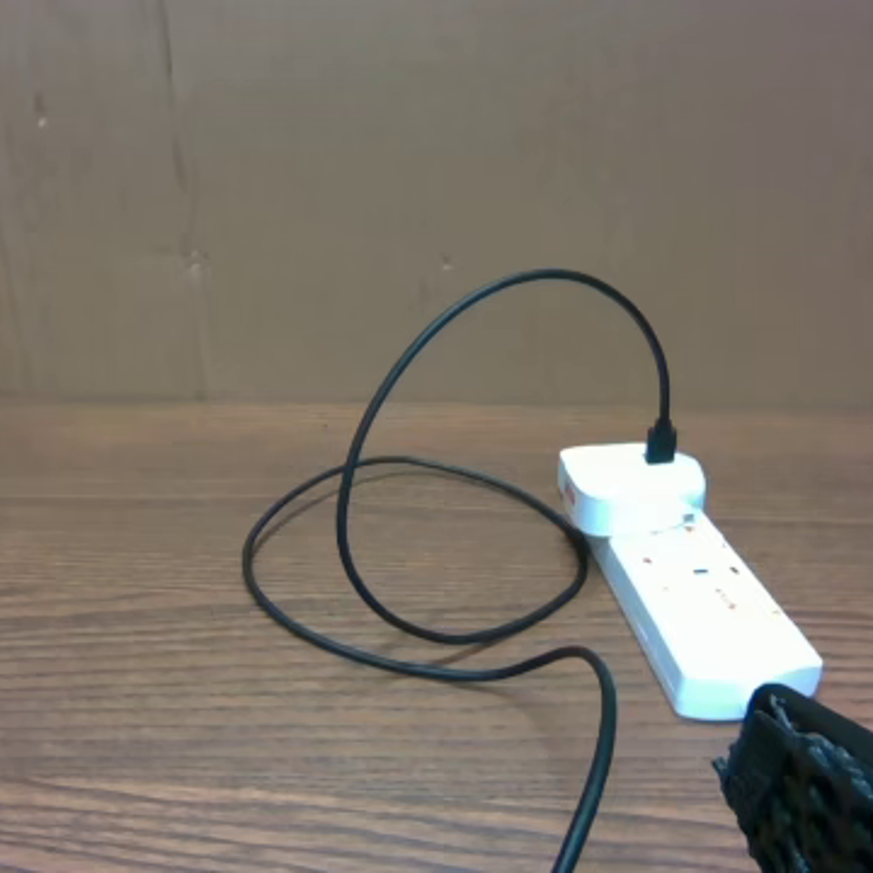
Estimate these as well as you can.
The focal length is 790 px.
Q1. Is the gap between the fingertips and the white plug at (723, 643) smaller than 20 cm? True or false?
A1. False.

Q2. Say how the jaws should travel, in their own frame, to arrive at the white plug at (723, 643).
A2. 15.4 cm to the right; 14.9 cm down; 19.6 cm forward.

